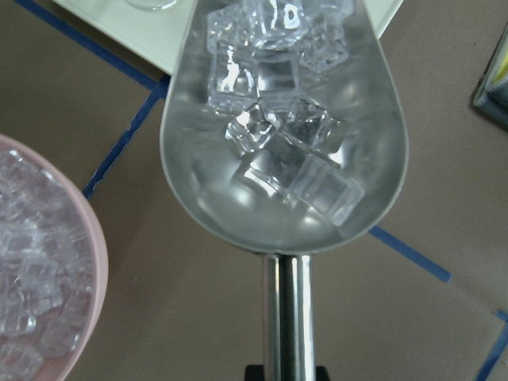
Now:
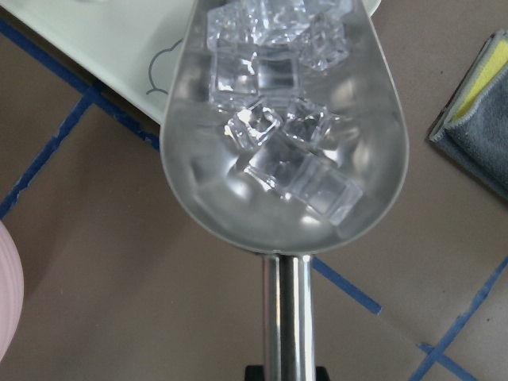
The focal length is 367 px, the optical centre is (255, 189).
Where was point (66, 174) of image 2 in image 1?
[137, 163]
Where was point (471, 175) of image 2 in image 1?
out of view
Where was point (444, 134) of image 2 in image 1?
[487, 97]
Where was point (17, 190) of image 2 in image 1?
[93, 182]
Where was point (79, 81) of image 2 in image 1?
[147, 79]
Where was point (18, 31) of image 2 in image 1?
[93, 42]
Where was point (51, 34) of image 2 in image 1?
[122, 41]
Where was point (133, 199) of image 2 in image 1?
hidden
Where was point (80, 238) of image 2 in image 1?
[151, 223]
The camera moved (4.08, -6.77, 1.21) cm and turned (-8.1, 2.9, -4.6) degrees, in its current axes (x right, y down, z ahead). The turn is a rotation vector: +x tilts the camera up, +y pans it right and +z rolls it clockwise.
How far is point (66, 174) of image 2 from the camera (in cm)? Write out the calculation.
Match in image 1: (137, 163)
Lens distortion: small
Without the rotation = (137, 163) rotated by (8.1, -2.9, 4.6) degrees = (118, 98)
Shift in y = 98 - 174 = -76 px
Pixels from centre = 98 - 189 = -91 px
Depth = (focal length · move down - pixels from centre · move ahead) / shift = (367 · (-6.77) - (-91) · 1.21) / (-76) = (-2484.59 - (-110.11)) / (-76) = -2374.48 / (-76) = 31.2 cm
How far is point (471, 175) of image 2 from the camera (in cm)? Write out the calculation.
Match in image 1: out of view, so can't triangulate
Depth by eye ≈ 34.4 cm
